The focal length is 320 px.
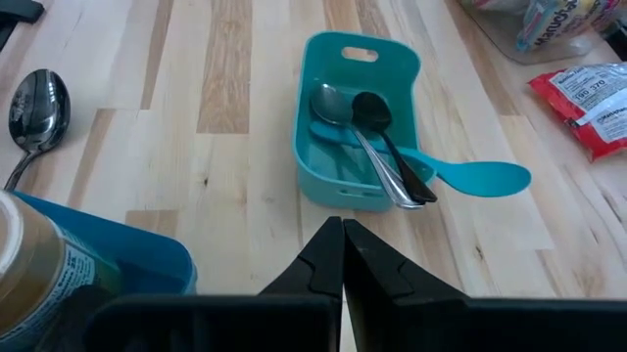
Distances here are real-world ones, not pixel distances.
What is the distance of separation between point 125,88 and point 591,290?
0.444 metres

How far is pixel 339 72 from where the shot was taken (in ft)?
1.034

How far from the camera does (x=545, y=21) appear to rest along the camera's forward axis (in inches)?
14.05

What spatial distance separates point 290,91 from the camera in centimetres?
32.3

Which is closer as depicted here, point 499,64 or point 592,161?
point 592,161

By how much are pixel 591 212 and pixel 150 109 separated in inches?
16.62

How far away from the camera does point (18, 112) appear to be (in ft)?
0.809

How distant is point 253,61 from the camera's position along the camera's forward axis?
0.338 metres

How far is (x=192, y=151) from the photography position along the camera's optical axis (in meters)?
0.275

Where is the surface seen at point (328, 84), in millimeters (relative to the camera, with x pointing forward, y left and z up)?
(322, -15, 95)

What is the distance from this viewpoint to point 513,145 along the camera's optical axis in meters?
0.327

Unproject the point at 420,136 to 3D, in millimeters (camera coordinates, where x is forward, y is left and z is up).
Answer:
(317, -106, 42)

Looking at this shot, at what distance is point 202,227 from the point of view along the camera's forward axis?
243mm

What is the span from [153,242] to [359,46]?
0.772 ft

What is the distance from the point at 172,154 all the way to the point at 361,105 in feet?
0.586

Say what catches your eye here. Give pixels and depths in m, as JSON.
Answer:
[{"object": "teal bin", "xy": [333, 159], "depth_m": 0.287}]

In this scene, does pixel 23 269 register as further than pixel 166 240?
No

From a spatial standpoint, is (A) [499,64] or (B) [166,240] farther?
(A) [499,64]
